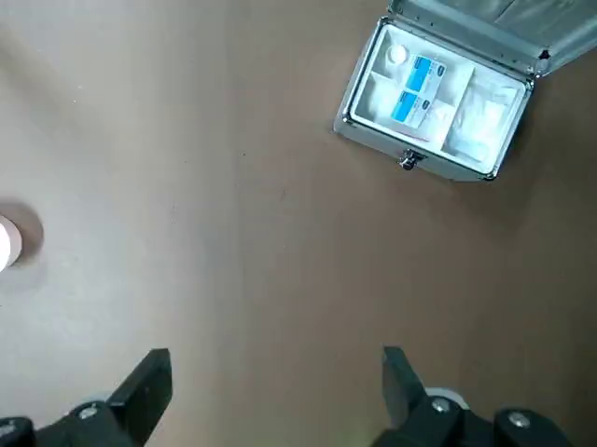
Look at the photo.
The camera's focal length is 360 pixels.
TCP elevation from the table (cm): 49.9
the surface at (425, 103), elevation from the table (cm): 10.7
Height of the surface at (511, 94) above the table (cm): 10.0
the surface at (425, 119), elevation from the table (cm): 9.4
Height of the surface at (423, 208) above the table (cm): 0.0
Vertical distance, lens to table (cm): 64.9
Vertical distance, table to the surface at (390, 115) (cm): 8.7
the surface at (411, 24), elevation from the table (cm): 11.2
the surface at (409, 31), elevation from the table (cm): 10.8
